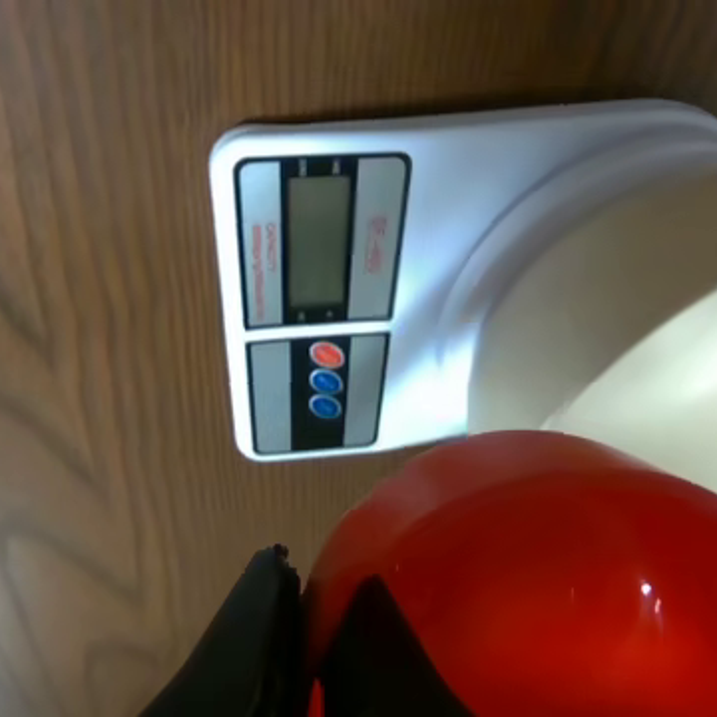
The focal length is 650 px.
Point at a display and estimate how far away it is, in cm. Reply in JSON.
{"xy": [319, 239], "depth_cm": 21.7}
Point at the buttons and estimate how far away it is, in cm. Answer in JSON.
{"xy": [323, 379], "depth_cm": 26.3}
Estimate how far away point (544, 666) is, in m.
0.10
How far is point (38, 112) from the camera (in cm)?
18.4
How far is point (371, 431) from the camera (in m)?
0.29
